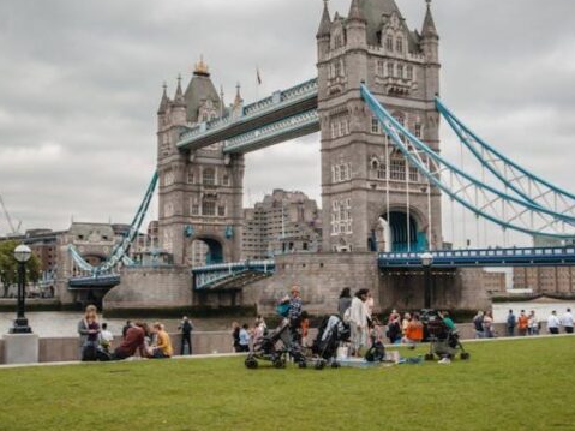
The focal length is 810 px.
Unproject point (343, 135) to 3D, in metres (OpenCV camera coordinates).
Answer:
(4.27, -6.08, 61.26)

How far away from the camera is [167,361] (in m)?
17.6

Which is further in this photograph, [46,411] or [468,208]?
[468,208]

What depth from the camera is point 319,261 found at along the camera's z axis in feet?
179

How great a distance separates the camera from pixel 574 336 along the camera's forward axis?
24656 mm

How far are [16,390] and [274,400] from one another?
4270mm

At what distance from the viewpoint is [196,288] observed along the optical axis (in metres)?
75.9

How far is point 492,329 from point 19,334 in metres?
16.9

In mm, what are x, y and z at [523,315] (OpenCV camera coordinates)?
(8591, 3615, 29487)

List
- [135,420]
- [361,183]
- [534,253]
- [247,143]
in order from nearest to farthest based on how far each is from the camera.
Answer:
[135,420] → [534,253] → [361,183] → [247,143]

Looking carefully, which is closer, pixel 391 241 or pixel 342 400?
pixel 342 400

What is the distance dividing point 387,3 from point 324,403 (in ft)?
186

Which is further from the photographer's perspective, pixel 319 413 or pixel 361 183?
pixel 361 183

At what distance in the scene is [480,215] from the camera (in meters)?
52.1

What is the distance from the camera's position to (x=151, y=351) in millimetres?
18621

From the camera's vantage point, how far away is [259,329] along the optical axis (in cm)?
2125

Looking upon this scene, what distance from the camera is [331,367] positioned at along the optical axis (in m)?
16.0

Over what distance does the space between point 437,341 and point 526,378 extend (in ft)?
12.7

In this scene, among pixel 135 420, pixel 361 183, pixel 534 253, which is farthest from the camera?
pixel 361 183

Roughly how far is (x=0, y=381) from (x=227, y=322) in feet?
170

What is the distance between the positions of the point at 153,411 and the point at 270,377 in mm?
3854

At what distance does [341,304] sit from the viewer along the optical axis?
1778 centimetres

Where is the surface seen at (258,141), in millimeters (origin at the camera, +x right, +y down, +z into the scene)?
(-2734, -7095, 77336)
